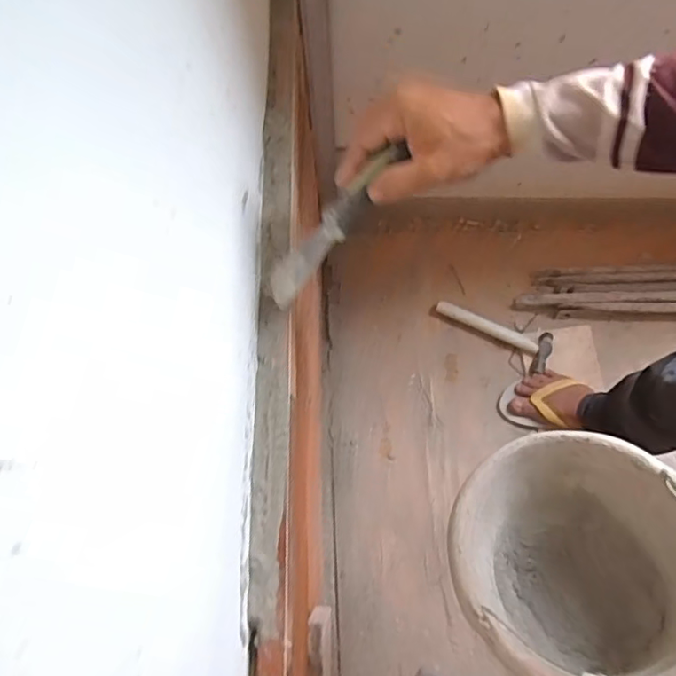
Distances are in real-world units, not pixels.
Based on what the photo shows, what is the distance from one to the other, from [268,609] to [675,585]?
0.413 meters

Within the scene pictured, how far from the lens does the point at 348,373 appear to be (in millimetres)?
1139

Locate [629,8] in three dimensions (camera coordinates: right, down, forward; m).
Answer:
(0.368, -0.416, 0.679)

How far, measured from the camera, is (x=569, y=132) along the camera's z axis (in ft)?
1.304

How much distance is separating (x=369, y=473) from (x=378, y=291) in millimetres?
375

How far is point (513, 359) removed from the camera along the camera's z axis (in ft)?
3.802

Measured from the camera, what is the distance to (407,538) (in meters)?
1.053

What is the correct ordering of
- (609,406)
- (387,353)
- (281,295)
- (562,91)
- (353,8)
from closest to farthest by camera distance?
(562,91)
(281,295)
(353,8)
(609,406)
(387,353)

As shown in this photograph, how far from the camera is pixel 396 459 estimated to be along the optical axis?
1.114 m

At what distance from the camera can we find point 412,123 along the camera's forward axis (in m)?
0.407

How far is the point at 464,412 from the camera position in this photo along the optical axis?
1.112 meters

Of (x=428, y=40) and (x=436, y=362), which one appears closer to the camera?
(x=428, y=40)

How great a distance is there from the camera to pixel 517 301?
1163 mm

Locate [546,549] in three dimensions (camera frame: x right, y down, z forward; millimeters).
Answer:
(252, 254, 657)

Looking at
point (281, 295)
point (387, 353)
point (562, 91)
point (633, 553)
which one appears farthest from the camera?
point (387, 353)

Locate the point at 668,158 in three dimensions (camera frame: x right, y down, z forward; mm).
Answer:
(241, -131, 389)

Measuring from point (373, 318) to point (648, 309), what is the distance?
22.57 inches

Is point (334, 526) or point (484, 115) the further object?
point (334, 526)

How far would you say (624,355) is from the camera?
1.106 m

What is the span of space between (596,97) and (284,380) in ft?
1.133

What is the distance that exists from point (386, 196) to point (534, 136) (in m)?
0.119

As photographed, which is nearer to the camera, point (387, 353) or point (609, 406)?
point (609, 406)

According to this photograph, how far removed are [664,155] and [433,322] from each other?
2.625 ft
